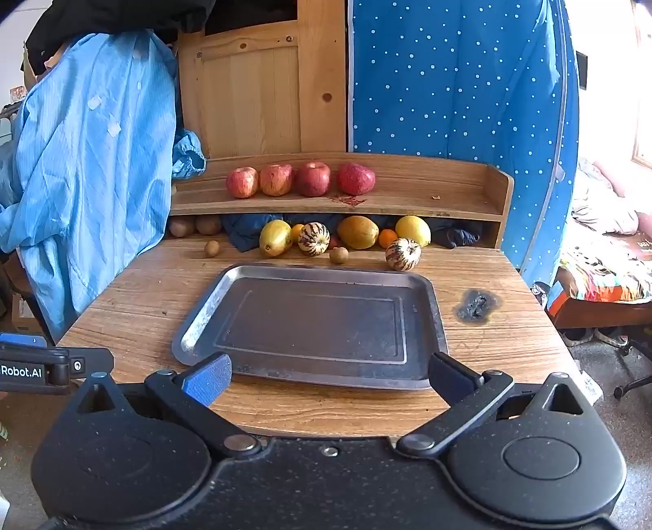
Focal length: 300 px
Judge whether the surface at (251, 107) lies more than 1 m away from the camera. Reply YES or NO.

NO

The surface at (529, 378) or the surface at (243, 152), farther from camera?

surface at (243, 152)

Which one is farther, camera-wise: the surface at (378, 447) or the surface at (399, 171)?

surface at (399, 171)

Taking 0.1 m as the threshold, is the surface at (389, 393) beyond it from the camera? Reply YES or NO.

YES

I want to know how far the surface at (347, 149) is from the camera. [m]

0.565

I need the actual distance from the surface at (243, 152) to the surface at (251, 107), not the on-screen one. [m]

0.100

